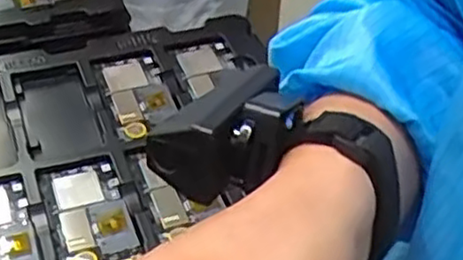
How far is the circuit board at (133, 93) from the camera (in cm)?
71.1
